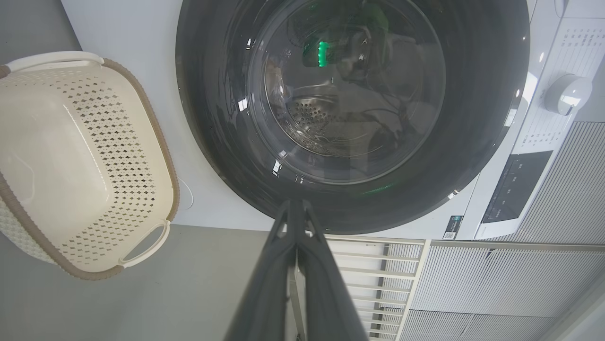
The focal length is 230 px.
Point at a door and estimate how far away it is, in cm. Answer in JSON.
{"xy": [203, 118], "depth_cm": 34.8}
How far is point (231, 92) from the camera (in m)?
0.342
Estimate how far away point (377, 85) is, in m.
0.344
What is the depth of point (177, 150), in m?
0.447
